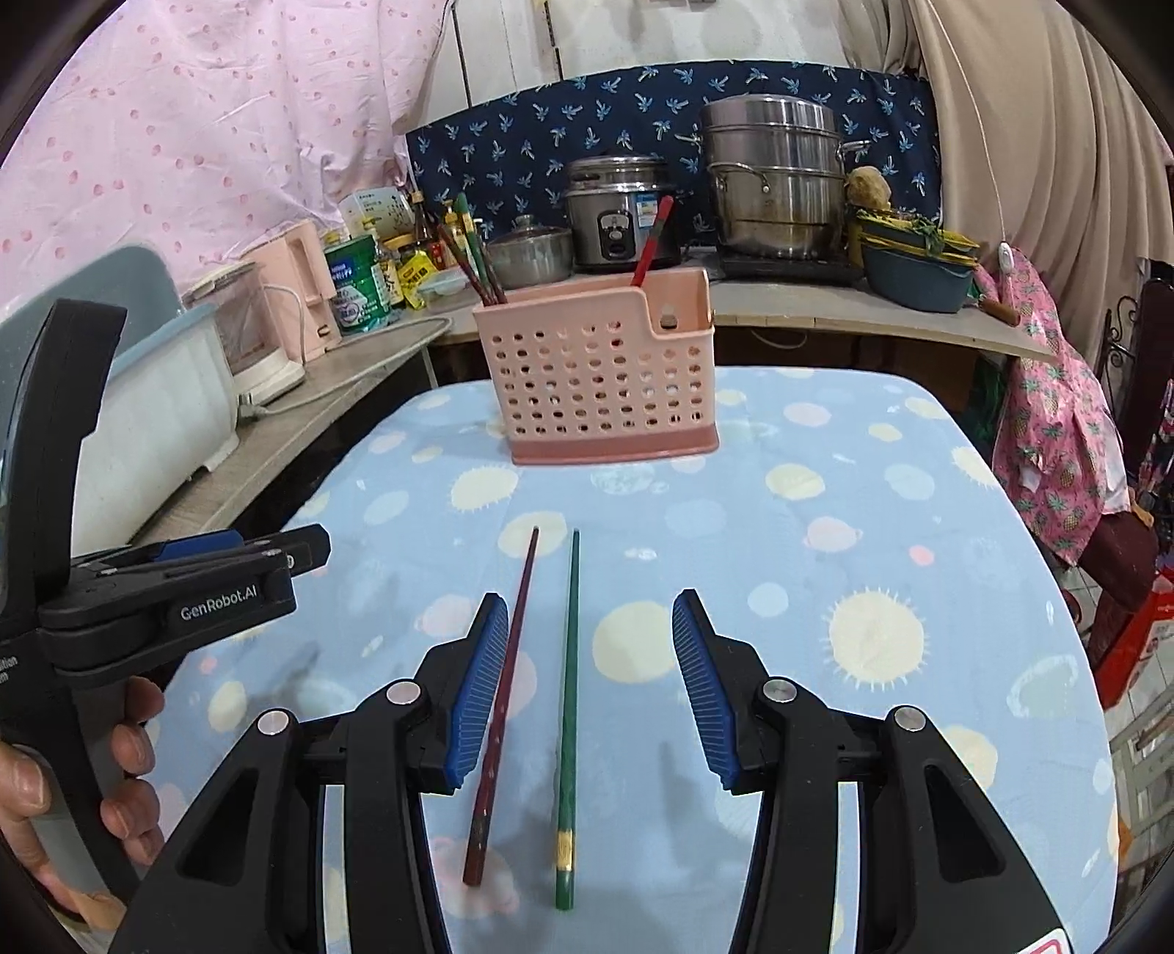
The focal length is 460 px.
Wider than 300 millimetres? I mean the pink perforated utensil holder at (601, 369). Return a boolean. False
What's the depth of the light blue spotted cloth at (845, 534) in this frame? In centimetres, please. About 27.6 centimetres
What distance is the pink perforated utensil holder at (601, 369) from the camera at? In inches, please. About 13.5 inches
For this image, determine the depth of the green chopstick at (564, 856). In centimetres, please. About 15.1 centimetres
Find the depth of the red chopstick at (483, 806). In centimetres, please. About 17.4 centimetres
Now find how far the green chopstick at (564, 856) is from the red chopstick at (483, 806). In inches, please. About 1.8 inches
